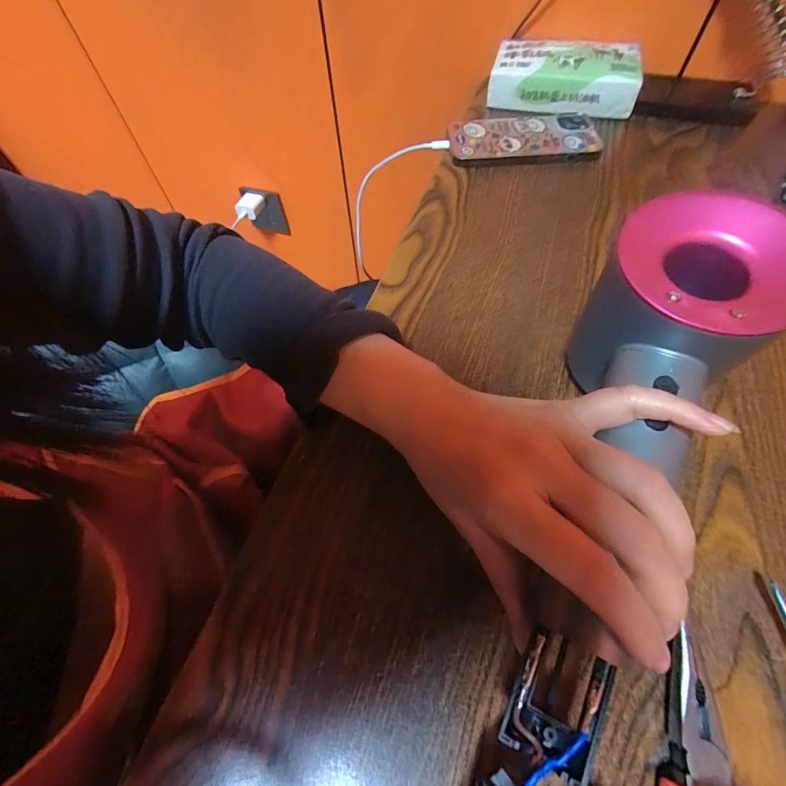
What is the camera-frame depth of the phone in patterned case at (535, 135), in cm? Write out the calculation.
Edge pixels: (448, 142), (598, 132)
True size across the view ≈ 14.9 cm
Apparent size = √((598 - 448)² + (142 - 132)²) = 150 px
Focal length ≈ 390 px
Depth = focal length · true size / apparent size = 390 · 14.9 / 150 = 38.7 cm
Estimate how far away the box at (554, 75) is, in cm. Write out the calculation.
Edge pixels: (489, 75), (642, 82)
True size across the view ≈ 16.0 cm
Apparent size = √((642 - 489)² + (82 - 75)²) = 153 px
Depth = focal length · true size / apparent size = 390 · 16.0 / 153 = 40.8 cm
